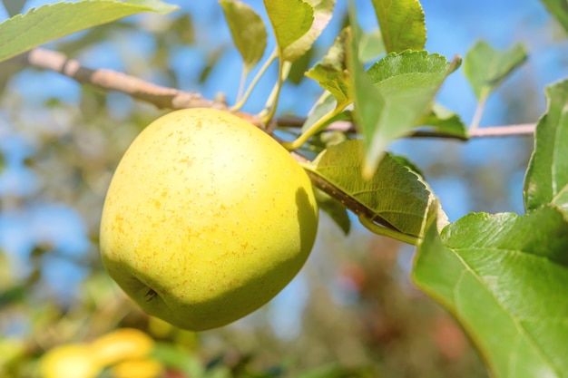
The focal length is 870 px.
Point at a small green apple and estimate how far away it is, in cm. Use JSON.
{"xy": [206, 219], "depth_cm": 25.6}
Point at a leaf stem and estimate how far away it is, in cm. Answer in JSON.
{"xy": [312, 130], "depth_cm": 29.6}
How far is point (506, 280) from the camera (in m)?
0.23
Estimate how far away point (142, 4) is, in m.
0.29
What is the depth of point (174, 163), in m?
0.26
